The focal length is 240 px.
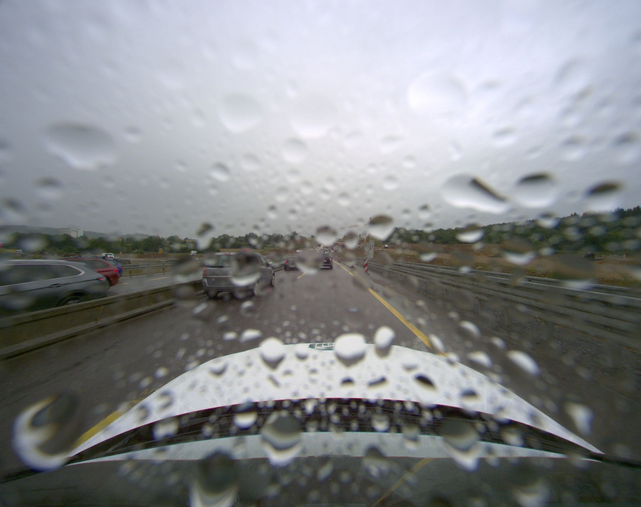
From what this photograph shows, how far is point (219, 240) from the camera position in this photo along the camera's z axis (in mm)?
7615

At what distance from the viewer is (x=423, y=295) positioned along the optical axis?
28.5 feet

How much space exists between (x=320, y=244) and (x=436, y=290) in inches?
625

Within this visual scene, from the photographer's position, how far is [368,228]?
18.0 meters

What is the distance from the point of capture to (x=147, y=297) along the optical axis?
642 centimetres

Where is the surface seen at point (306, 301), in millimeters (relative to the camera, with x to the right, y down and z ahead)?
(-596, 1560, 7751)

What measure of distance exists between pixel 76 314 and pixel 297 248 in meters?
18.5

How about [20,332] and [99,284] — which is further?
[99,284]

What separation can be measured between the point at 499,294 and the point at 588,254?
3651 cm

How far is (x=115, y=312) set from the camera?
17.2 ft

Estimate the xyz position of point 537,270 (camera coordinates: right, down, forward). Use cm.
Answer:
(1229, 106, 1385)

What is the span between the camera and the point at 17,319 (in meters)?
3.74

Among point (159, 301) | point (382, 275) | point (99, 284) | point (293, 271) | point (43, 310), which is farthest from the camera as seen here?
point (293, 271)

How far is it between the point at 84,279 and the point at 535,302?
9.62m

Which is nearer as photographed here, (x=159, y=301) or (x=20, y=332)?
(x=20, y=332)

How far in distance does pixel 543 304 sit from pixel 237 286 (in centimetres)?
733

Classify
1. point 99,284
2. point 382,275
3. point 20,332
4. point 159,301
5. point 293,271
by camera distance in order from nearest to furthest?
1. point 20,332
2. point 99,284
3. point 159,301
4. point 382,275
5. point 293,271

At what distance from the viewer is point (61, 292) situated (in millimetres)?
5066

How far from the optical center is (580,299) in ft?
12.0

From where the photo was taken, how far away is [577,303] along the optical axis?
11.9ft

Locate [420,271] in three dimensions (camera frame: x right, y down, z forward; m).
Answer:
(4.24, 0.86, 10.69)

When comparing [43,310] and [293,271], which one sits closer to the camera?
[43,310]

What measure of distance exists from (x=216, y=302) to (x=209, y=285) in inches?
23.9
